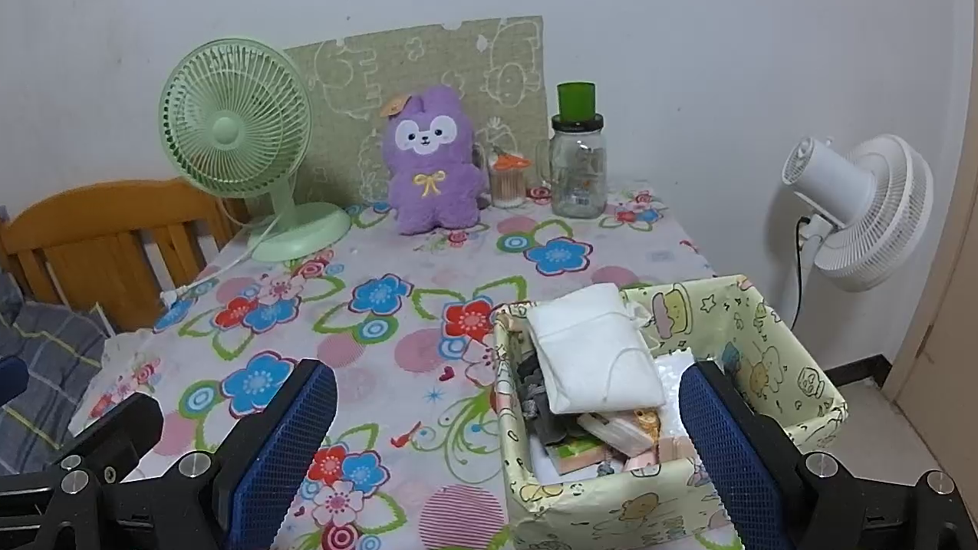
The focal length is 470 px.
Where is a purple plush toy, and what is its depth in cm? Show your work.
Position in the image: (426, 142)
Endpoints: (387, 165), (471, 154)
Span in pixels = sqrt((471 - 387)^2 + (165 - 154)^2) = 85 px
Physical span ≈ 12.4 cm
Distance from the camera = focal length * physical span / span in pixels = 470 * 12.4 / 85 = 68.6 cm
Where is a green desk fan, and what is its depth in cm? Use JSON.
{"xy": [235, 104], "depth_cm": 49.2}
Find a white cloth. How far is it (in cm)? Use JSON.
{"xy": [597, 363], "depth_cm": 25.6}
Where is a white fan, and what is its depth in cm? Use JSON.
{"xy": [870, 198], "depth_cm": 60.8}
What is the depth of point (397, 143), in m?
0.664
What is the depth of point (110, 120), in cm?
67.4
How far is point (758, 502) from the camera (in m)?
0.068
